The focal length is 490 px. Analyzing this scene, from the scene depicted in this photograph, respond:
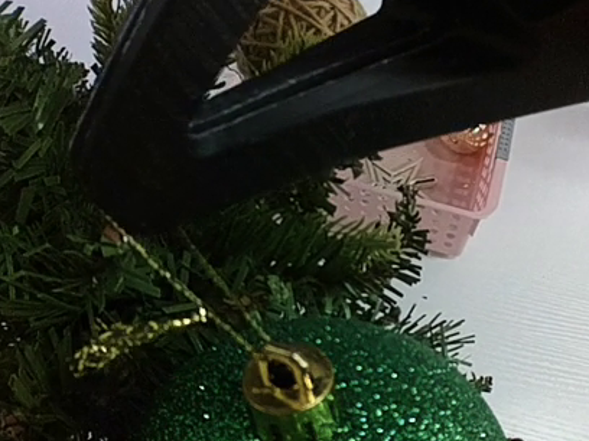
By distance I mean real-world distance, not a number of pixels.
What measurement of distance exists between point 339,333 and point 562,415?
0.365 metres

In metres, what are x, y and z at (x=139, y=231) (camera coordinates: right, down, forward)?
(-0.023, 0.002, 0.070)

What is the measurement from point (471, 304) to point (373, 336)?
354mm

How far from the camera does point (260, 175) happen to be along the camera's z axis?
2.76 inches

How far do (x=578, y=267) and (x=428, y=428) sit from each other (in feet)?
1.376

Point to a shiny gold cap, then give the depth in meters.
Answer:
(288, 386), 0.063 meters

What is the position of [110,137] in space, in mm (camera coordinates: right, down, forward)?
(-24, -11, 61)

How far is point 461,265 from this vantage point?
16.68 inches

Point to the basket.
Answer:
(458,203)

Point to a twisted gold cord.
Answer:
(149, 332)

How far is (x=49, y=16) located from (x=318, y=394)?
1.762 feet

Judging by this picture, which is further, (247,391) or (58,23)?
(58,23)

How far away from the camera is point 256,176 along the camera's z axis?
0.070m

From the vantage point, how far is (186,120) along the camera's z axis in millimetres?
63

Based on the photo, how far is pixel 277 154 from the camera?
0.069 meters

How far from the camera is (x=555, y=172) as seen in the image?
462 mm

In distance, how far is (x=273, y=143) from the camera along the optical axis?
2.65 inches

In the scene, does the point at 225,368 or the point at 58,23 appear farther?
the point at 58,23

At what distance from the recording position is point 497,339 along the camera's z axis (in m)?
0.385
